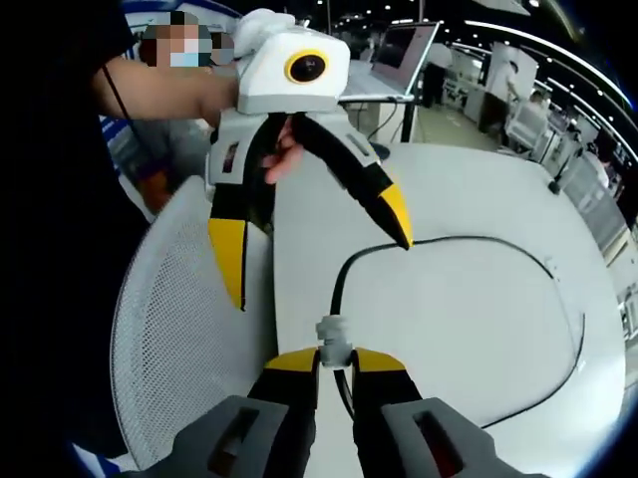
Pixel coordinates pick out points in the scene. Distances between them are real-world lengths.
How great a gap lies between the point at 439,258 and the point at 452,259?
26 millimetres

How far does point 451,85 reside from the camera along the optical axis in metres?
2.709

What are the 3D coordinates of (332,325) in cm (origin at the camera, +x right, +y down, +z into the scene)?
(0.3, 4.4, 11.4)

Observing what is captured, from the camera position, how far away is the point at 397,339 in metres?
0.246

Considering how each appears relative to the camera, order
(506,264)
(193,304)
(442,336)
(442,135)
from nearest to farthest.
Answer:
(193,304)
(442,336)
(506,264)
(442,135)

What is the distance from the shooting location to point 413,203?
15.12 inches

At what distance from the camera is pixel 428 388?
20.2cm

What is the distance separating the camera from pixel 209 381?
6.91 inches

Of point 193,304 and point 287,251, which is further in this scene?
point 287,251

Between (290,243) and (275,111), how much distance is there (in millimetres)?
236

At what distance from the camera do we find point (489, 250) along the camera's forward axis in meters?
0.316

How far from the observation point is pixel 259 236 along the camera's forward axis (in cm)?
33.8

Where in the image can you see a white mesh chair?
(169,328)

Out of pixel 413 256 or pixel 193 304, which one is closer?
pixel 193 304

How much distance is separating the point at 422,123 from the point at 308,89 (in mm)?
3038

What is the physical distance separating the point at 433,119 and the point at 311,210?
328.6 centimetres

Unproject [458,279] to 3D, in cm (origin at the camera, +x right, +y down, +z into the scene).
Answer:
(20.7, 5.2, 28.9)

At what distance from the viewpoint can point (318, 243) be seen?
0.337 meters
